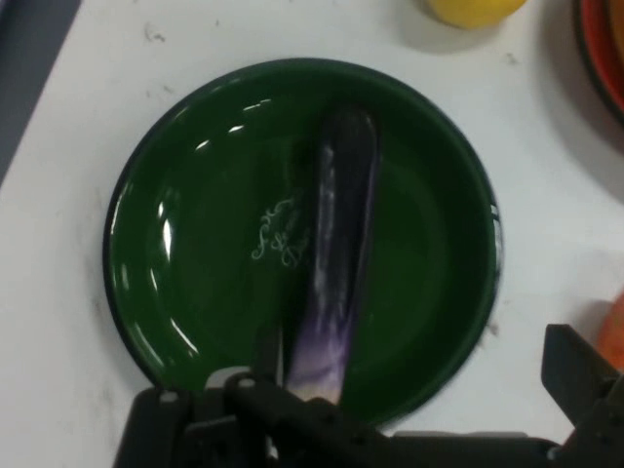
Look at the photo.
farther from camera (the surface at (551, 97) vs the surface at (336, 321)) ... surface at (551, 97)
Euclidean the surface at (336, 321)–the surface at (28, 131) (cm) ... 24
the surface at (261, 414) distance from viewpoint (cm) ... 12
the surface at (296, 300) distance from viewpoint (cm) ... 34
the surface at (490, 94) distance from viewpoint (cm) ... 38
straight-line distance the surface at (490, 94) to the surface at (551, 97) (cm) ... 4
depth of the surface at (28, 131) (cm) ... 39
the surface at (14, 81) z distance from camera (cm) ... 40
